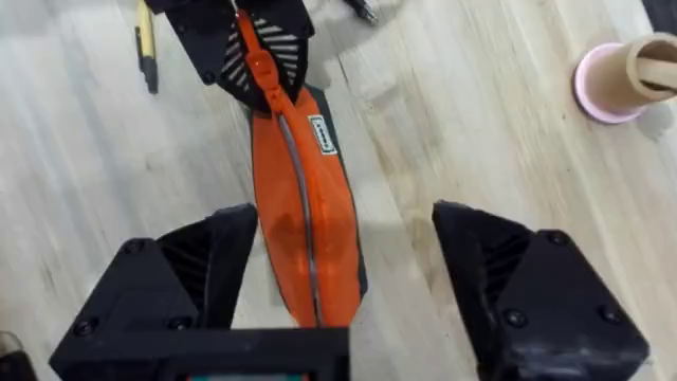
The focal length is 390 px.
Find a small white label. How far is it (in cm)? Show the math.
Pixel: (328, 148)
Edge pixels: (314, 115), (330, 154)
Size in pixels = √((330 - 314)² + (154 - 115)²) = 42 px
Real size ≈ 3.7 cm
Distance = focal length · real size / size in pixels = 390 · 3.7 / 42 = 34.4 cm
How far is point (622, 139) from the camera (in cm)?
39.3
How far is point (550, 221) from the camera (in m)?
0.389
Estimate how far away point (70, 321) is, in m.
0.371
